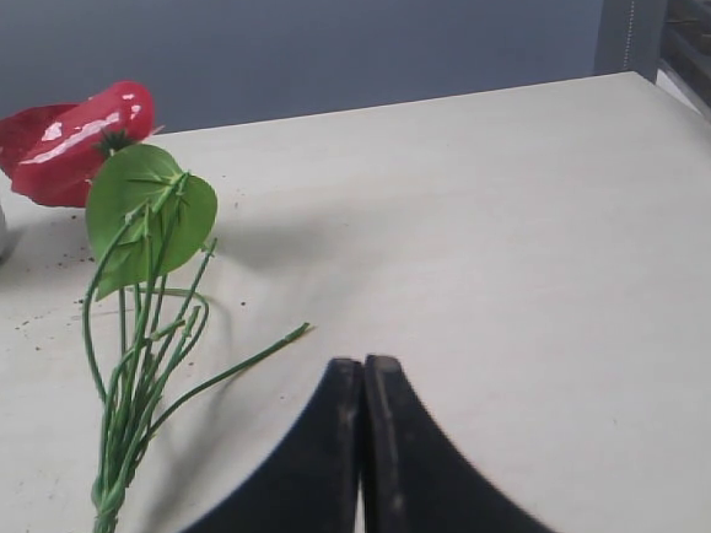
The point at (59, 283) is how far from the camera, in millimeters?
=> About 470 millimeters.
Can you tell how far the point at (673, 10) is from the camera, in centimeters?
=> About 60.9 centimeters.
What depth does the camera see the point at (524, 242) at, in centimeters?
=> About 44.8 centimeters.
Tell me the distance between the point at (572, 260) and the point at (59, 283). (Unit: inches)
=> About 15.0 inches.
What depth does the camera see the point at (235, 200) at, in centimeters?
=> About 54.2 centimeters.
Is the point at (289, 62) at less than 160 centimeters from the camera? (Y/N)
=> Y.
